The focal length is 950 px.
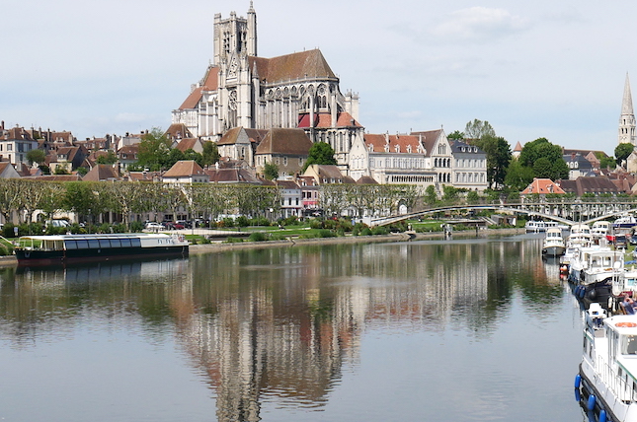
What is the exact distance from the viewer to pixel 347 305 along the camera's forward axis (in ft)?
223

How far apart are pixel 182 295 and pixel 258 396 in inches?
1482

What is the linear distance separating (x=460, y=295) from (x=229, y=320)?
70.1ft

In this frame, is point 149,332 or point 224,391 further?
point 149,332

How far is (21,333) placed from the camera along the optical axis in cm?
5622

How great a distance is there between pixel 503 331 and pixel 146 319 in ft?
75.4

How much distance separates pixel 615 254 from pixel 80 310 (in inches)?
1648

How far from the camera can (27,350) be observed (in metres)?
50.6

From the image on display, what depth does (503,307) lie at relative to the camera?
66.2 metres

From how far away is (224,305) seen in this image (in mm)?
68603

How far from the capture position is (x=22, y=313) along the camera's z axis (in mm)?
65117

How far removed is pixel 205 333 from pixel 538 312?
22652 mm

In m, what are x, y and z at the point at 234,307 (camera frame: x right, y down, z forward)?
(-5.90, 6.81, 67.38)

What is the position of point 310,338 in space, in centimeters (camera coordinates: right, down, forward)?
(-43, 722, 5362)

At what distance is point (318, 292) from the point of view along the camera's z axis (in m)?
76.3

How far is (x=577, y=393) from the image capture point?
3719 cm

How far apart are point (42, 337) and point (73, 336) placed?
5.49 ft

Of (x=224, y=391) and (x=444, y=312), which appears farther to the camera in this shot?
(x=444, y=312)

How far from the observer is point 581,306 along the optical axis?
65562 millimetres

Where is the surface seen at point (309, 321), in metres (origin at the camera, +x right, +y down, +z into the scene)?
(-0.54, 7.00, 59.88)
